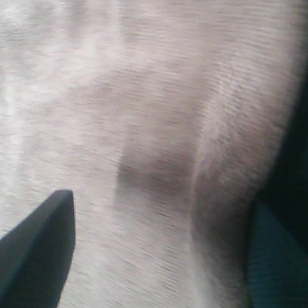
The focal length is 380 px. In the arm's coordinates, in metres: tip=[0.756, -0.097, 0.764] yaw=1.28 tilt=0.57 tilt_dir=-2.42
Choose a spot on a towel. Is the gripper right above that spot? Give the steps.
Towel: at (121, 100)
Where the gripper would land: (161, 210)
Gap right in the picture ~ -0.016 m
Gap up in the picture ~ 0.037 m
Picture right, in the arm's axes = (cos(yaw), sin(yaw)) = (cos(1.28), sin(1.28)) = (0.287, 0.958)
Picture up, in the arm's axes = (-sin(yaw), cos(yaw)) = (-0.958, 0.287)
Move = gap right * picture right + gap up * picture up = -0.016 * (0.287, 0.958) + 0.037 * (-0.958, 0.287) = (-0.040, -0.005) m
Goal = tip + move = (0.756, -0.097) + (-0.040, -0.005) = (0.716, -0.102) m
Distance to move = sqrt((-0.040)**2 + (-0.005)**2) = 0.040 m
Lined up (within 0.02 m)? 0.040 >= 0.02, so no
